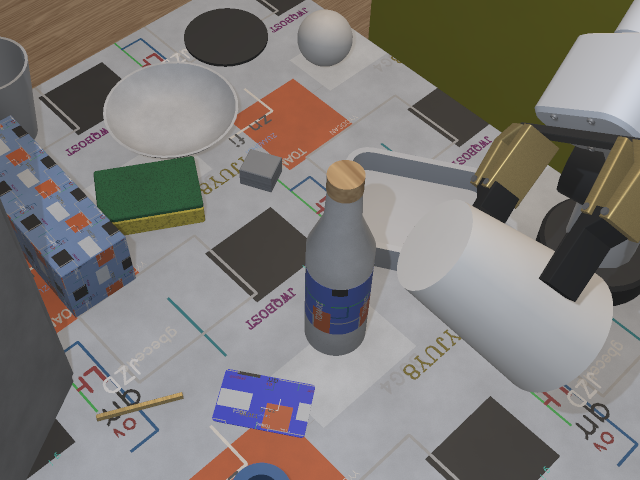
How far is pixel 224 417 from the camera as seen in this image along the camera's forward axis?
81.5 centimetres

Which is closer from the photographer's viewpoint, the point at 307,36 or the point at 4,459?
the point at 4,459

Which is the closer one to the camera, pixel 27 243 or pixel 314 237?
pixel 314 237

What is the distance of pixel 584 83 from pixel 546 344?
15.5 centimetres

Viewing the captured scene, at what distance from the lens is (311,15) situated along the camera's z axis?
3.466ft

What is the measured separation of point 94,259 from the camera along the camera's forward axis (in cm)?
83.5

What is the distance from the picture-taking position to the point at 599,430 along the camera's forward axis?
2.681ft

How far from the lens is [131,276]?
0.895 m

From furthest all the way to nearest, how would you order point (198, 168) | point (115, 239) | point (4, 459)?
point (198, 168) → point (115, 239) → point (4, 459)

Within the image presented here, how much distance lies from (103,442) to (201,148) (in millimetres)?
335

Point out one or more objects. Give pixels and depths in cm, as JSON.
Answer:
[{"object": "block", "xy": [260, 170], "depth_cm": 96.1}, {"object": "ball", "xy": [324, 38], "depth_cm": 104.2}]

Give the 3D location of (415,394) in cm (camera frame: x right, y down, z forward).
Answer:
(8.9, 14.4, 83.4)

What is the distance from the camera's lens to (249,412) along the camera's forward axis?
2.686ft

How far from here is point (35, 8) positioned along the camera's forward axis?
2350 mm

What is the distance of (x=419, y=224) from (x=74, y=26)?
1985 millimetres

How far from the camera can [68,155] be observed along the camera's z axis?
99.9 centimetres

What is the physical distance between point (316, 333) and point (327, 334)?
0.014 m

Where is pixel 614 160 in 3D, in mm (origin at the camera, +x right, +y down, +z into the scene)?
(160, -43, 486)
